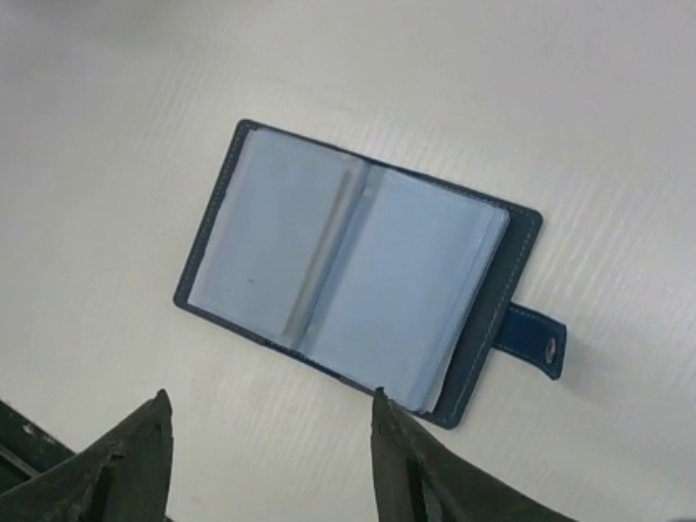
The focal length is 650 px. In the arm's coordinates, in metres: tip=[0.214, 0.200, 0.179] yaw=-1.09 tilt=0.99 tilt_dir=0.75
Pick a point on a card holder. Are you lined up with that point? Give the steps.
Card holder: at (367, 268)
Going straight down, the gripper lands at: (414, 392)
Gap right in the picture ≈ -0.020 m
Gap up in the picture ≈ 0.057 m
Picture right, in the arm's axes = (cos(yaw), sin(yaw)) = (cos(-1.09), sin(-1.09)) = (0.462, -0.887)
Picture up, in the arm's axes = (-sin(yaw), cos(yaw)) = (0.887, 0.462)
Move = gap right × picture right + gap up × picture up = -0.020 × (0.462, -0.887) + 0.057 × (0.887, 0.462) = (0.041, 0.044) m
New position = tip + move = (0.214, 0.200) + (0.041, 0.044) = (0.255, 0.244) m
Length of the move = √(0.041² + 0.044²) = 0.060 m
Lined up (within 0.02 m)? 0.060 ≥ 0.02, so no
